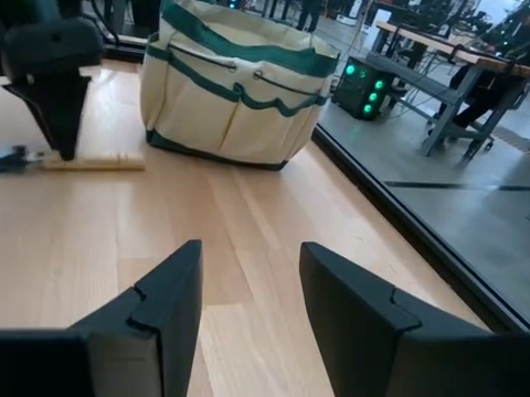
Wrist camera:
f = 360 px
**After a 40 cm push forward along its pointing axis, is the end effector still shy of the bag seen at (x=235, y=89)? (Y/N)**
N

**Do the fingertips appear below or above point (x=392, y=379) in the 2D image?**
above

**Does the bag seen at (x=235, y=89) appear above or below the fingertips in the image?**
above

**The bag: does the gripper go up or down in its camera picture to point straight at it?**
up

